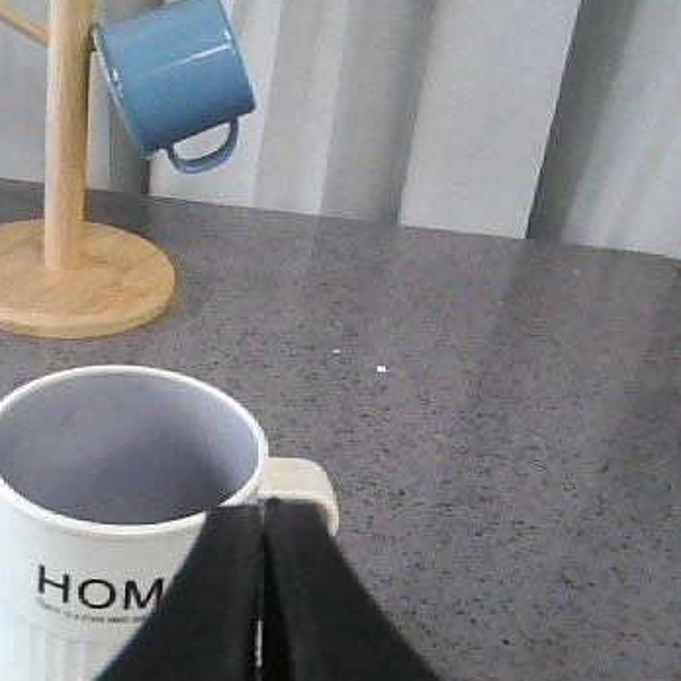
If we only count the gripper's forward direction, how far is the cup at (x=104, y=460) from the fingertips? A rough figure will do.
19 cm
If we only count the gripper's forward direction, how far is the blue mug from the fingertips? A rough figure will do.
40 cm
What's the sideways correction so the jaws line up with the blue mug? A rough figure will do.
Left: 4 cm
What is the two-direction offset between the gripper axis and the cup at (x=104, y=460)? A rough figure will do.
Left: 5 cm / down: 8 cm
